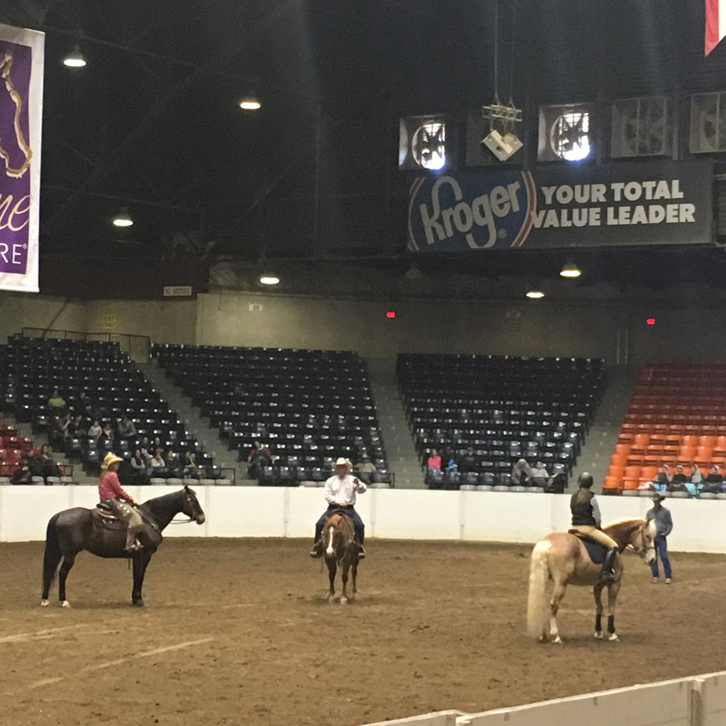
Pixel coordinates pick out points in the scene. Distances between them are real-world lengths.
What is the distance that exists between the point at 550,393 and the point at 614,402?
1.84m

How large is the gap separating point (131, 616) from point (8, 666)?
3.41 metres

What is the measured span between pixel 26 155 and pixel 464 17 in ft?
51.5

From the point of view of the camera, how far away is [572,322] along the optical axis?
1469 inches

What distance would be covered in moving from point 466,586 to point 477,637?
5.15 m

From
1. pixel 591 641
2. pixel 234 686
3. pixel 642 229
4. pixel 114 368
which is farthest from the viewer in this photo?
pixel 114 368

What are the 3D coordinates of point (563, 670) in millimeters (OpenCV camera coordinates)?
(1788, 2739, 11804)

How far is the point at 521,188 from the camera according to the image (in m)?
28.9

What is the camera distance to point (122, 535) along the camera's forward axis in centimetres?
1549

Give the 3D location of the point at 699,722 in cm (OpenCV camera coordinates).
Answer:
(147, 157, 579)

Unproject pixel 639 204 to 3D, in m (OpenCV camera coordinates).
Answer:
(5.83, -3.35, 27.89)

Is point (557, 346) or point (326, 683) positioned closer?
point (326, 683)

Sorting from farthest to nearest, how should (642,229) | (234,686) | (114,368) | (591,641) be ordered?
(114,368) → (642,229) → (591,641) → (234,686)

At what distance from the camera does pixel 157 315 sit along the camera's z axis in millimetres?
36831

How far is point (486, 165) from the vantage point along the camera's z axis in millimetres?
29813

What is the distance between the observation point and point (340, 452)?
31.0 meters

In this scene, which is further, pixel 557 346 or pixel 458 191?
pixel 557 346

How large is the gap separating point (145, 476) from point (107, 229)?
11764 mm

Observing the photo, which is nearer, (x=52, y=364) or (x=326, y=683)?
(x=326, y=683)

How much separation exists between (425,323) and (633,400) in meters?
6.77

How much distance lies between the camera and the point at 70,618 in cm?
1445

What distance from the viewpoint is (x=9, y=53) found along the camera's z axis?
1564 centimetres

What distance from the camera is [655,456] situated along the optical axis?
31.3 meters
